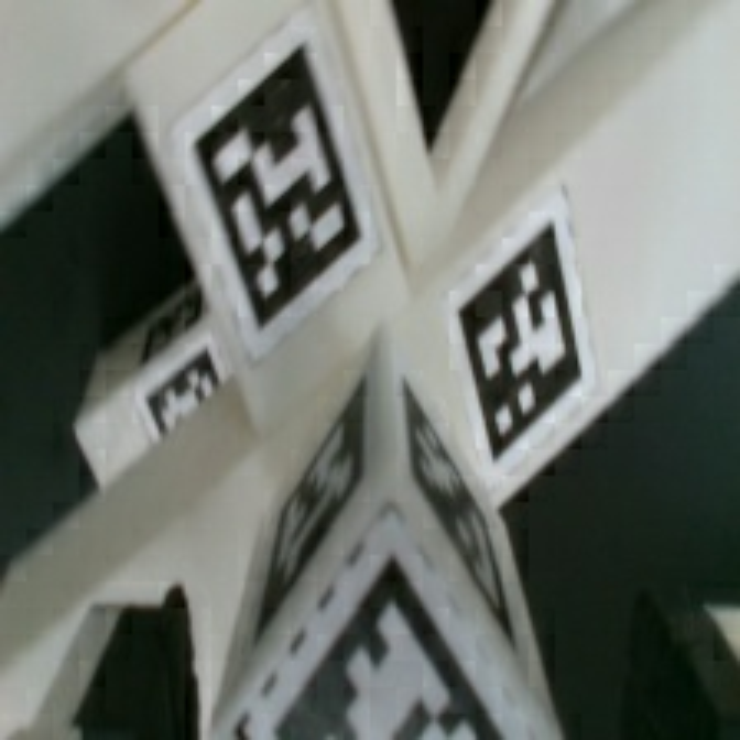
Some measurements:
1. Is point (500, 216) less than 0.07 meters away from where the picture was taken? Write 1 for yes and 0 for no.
0
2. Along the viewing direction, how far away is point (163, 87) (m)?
I'd estimate 0.078 meters.
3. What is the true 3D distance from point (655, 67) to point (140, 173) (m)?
Roughly 0.148 meters in a straight line.
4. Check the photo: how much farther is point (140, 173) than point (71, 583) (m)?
By about 0.070 meters.
